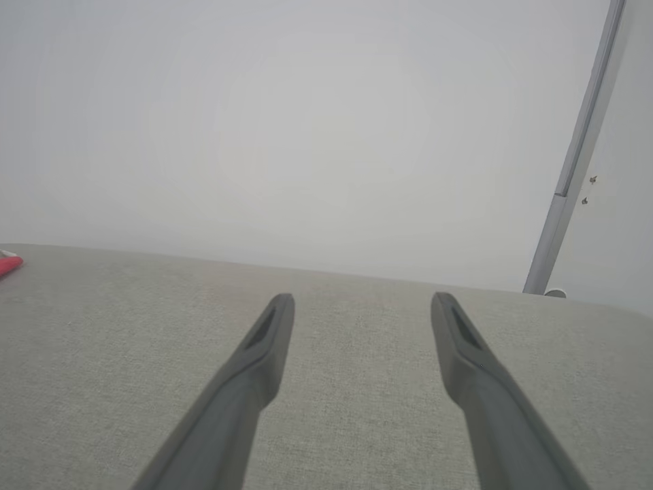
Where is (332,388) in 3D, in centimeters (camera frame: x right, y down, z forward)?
(0.5, 11.6, 27.3)

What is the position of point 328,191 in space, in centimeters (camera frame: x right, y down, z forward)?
(0.4, -9.4, 59.4)

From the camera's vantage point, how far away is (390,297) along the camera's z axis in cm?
40.0

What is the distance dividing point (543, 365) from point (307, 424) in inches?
8.90

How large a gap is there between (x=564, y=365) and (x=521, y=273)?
0.34m

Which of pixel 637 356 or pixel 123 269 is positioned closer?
pixel 637 356

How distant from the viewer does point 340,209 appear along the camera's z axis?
60.5cm

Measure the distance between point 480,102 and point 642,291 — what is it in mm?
491

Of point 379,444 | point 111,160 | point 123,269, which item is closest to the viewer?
point 379,444

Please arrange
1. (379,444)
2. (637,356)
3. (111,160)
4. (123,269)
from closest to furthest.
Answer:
1. (379,444)
2. (637,356)
3. (123,269)
4. (111,160)

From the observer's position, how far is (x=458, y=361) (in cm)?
8.1

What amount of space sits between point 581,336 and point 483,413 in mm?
374

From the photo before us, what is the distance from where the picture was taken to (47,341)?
0.32 metres

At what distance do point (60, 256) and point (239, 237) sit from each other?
0.871ft

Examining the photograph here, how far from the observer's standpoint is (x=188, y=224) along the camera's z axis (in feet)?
2.15

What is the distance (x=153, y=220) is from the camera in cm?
66.2

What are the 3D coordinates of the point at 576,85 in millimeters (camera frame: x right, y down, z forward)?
(380, -244, 472)

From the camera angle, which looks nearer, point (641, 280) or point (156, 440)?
point (156, 440)

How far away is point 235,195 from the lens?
2.034ft

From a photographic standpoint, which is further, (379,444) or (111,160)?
(111,160)

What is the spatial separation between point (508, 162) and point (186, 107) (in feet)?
1.77

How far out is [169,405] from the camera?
25.8 centimetres

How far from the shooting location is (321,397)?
0.867ft
